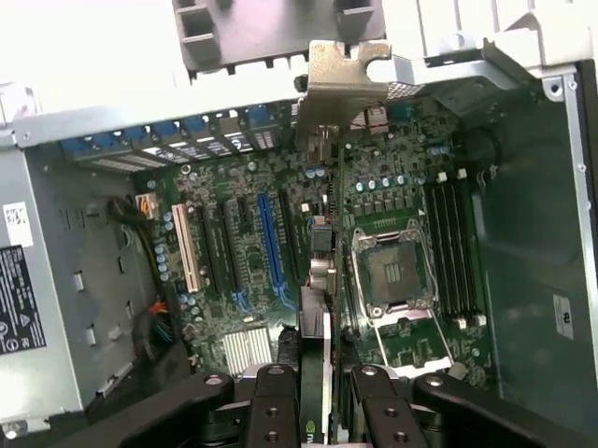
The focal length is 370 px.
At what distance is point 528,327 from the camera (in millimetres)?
313

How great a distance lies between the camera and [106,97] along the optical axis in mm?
370

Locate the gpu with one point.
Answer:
[316,280]

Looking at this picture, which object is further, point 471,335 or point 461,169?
point 471,335

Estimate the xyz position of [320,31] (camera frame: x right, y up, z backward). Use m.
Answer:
(0.023, 0.200, -0.370)

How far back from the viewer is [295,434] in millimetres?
76

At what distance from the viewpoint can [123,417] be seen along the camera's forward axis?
81mm

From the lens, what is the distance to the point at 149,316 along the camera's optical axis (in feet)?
1.036

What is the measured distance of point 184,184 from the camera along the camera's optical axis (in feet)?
1.189

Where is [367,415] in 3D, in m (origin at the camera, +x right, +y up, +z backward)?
(0.016, -0.043, -0.083)

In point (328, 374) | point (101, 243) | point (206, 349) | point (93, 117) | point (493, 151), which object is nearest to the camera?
point (328, 374)

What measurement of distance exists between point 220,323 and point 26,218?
0.667 ft

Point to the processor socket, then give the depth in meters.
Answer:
(393, 275), 0.372 meters

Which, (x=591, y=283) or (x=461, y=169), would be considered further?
(x=461, y=169)

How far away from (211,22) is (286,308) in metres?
0.286

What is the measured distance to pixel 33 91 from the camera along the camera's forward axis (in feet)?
0.800

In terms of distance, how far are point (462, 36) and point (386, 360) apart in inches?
11.62

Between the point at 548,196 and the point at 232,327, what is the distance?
0.295 meters

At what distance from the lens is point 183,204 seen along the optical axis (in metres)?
0.356
